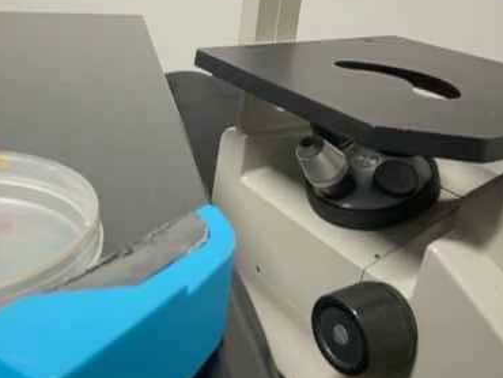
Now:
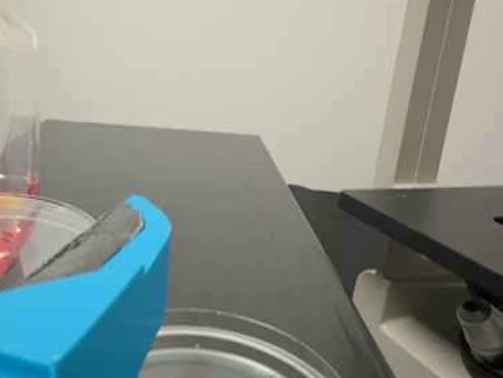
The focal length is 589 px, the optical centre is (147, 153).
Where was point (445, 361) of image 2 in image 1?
[293, 200]
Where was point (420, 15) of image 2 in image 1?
out of view
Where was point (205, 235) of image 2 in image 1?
[58, 101]
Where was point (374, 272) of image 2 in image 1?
[234, 129]
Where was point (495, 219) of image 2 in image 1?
[337, 63]
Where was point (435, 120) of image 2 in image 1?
out of view
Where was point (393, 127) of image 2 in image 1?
out of view
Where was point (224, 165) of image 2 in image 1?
[97, 40]
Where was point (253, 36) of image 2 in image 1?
out of view
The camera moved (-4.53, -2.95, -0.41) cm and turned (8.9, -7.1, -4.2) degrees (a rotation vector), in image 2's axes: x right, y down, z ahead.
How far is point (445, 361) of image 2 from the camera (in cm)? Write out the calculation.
In image 1: (293, 200)
Lens distortion: too large to triangulate
Estimated depth ≈ 37.1 cm
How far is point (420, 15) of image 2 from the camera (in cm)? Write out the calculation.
In image 1: out of view, so can't triangulate
Estimated depth ≈ 42.6 cm
